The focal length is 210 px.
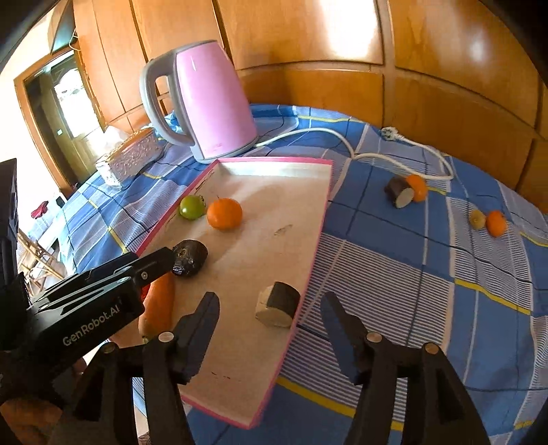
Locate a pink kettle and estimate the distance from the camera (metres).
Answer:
(205, 102), 0.289 metres

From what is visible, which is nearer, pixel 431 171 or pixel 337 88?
pixel 431 171

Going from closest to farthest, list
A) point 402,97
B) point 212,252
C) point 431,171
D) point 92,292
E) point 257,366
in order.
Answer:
point 92,292, point 257,366, point 212,252, point 431,171, point 402,97

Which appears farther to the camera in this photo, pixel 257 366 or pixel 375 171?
pixel 375 171

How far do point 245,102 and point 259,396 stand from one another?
0.43 meters

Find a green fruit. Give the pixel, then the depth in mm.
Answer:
(192, 207), 252 mm

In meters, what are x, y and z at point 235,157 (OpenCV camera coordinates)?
(-0.052, -0.125, 0.306)

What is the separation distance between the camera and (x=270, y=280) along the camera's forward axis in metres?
0.19

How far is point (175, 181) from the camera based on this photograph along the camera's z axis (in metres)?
0.36

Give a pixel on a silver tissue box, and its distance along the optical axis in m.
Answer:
(132, 157), 0.418 m

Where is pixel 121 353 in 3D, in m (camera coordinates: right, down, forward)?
(-0.062, 0.048, 0.062)

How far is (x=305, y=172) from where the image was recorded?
0.28 m

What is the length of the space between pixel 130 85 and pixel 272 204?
0.94 meters

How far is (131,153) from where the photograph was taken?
0.41 m

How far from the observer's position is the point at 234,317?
0.17 meters

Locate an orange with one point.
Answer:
(488, 220)

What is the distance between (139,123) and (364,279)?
1092mm

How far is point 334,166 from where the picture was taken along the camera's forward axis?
0.28 meters

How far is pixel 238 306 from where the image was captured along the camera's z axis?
0.18m

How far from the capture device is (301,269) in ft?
0.64

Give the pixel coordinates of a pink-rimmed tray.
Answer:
(318, 219)

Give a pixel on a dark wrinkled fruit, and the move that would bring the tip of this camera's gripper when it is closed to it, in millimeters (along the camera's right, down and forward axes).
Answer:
(189, 257), offset (-80, -18, 69)

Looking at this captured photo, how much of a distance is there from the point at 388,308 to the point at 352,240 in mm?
83
